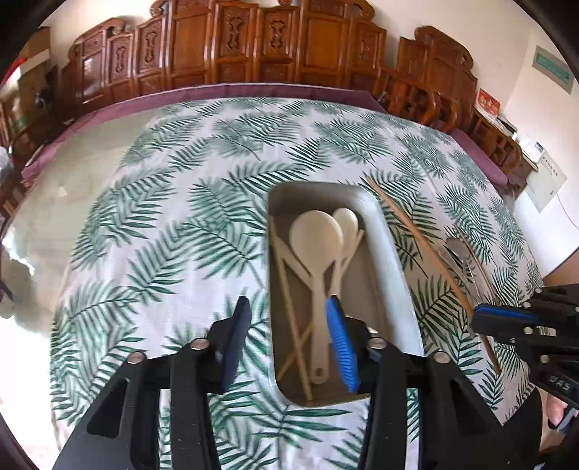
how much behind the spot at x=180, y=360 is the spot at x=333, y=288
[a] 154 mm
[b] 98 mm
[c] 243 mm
a
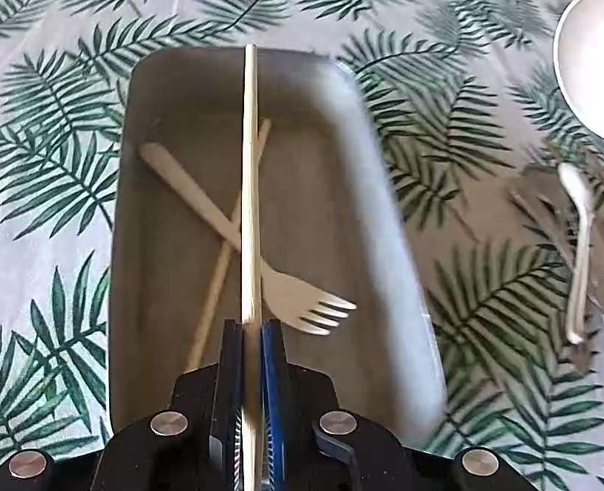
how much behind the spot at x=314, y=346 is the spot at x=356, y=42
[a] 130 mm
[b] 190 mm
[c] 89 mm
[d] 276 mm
a
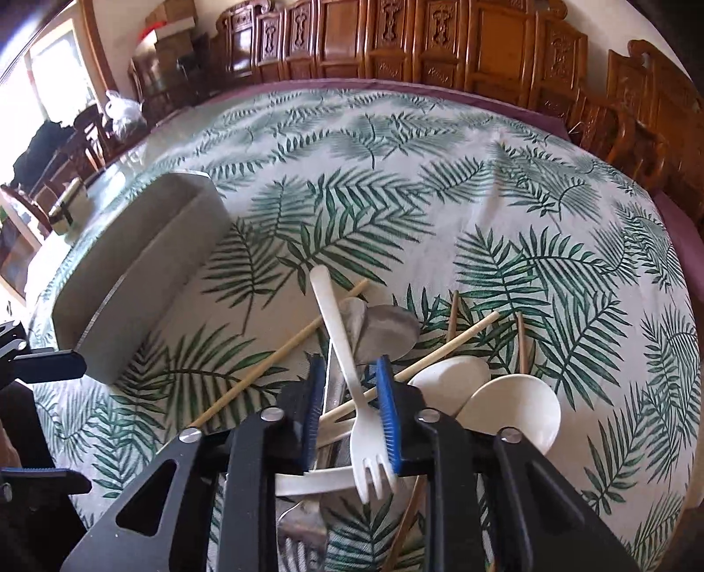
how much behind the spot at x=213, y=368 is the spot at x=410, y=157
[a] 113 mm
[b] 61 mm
a
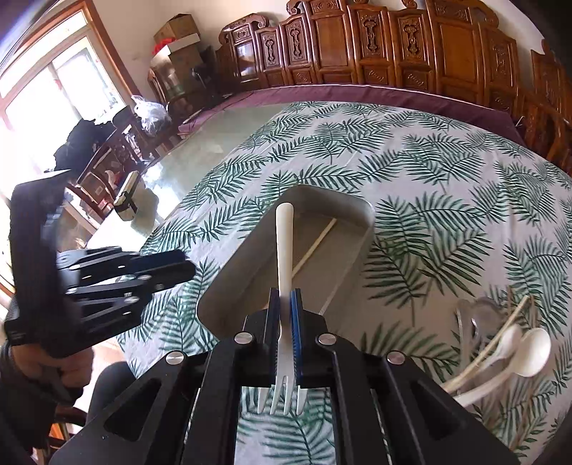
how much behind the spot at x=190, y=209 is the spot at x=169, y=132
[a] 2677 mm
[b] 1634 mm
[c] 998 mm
c
